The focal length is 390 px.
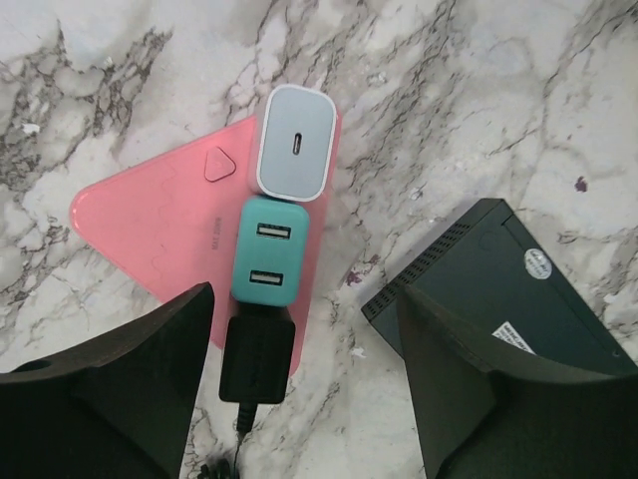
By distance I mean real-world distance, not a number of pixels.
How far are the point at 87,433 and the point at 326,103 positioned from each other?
0.418 feet

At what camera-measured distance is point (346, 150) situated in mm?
225

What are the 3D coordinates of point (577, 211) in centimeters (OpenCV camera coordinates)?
(15.9, -2.1, 24.1)

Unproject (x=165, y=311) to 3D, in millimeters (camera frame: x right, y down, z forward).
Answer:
(-45, 20, 113)

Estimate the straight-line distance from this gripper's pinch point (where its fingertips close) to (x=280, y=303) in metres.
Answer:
0.010

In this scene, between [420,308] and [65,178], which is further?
[65,178]

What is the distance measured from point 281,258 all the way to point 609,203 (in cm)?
21.9

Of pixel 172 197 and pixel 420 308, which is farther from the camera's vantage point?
pixel 172 197

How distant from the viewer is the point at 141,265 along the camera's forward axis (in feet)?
0.587

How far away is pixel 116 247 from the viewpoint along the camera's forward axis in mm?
175

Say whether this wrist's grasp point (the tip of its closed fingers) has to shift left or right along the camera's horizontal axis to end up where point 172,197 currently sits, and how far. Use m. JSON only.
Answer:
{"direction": "left", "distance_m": 0.062}

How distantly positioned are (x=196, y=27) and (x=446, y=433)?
224mm

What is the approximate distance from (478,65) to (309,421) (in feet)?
0.776

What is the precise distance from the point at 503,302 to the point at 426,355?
129mm

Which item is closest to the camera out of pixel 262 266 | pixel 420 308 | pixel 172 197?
pixel 420 308

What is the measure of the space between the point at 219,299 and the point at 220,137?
77 millimetres

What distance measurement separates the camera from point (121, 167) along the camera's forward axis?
0.216 metres

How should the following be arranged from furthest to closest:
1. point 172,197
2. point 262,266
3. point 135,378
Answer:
point 172,197
point 262,266
point 135,378

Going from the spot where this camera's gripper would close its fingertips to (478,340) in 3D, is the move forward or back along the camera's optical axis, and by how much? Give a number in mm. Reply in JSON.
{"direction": "back", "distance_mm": 58}

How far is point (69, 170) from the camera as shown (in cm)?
21.4

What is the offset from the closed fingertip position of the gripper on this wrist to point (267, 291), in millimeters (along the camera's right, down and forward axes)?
(-14, -1, 0)

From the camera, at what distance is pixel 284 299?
0.496 feet

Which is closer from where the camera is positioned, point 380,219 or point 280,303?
point 280,303

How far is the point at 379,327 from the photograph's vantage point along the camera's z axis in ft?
0.696

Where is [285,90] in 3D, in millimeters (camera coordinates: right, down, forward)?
(-14, -57, 145)

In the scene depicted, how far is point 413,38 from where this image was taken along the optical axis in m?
0.221

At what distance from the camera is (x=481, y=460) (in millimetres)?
74
